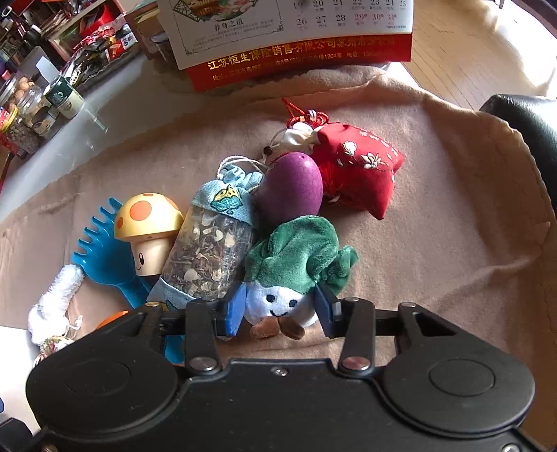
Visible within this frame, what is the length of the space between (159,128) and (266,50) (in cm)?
14.9

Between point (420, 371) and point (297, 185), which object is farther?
point (297, 185)

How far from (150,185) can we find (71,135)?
25.8 centimetres

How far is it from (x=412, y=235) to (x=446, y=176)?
2.65 inches

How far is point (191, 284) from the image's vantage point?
0.16 m

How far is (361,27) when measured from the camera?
0.17 metres

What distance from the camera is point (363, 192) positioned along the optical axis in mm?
172

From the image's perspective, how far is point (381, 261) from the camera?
0.606 ft

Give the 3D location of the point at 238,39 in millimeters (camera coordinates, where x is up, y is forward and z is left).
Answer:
(169, 177, 39)

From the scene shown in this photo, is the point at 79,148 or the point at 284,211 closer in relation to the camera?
the point at 284,211

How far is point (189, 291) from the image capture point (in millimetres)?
157

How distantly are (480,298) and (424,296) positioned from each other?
55 millimetres

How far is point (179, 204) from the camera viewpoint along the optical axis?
221 mm

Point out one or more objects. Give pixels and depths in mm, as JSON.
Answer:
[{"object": "purple egg", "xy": [292, 187], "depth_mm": 154}, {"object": "beige cloth", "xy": [434, 209], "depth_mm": 188}, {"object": "small plush doll", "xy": [282, 278], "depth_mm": 134}]

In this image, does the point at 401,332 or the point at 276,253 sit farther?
the point at 276,253

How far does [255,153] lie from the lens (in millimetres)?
223

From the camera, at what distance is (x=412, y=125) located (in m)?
0.21

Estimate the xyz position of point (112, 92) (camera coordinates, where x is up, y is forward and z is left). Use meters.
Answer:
(0.233, 0.314, 0.281)
